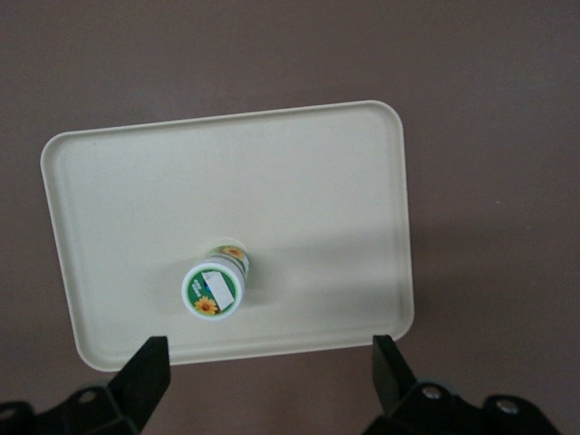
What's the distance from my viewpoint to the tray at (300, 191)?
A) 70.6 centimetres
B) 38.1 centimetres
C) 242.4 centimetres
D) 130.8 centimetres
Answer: B)
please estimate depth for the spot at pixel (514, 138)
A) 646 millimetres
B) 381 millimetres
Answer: B)
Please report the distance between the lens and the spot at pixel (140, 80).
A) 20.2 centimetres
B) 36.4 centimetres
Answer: B)
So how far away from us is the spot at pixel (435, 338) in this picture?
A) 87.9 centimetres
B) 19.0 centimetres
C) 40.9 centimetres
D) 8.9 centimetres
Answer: C)
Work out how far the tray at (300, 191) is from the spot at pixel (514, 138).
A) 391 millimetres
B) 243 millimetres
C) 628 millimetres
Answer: B)
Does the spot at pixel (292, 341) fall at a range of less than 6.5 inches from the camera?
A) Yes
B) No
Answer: B)
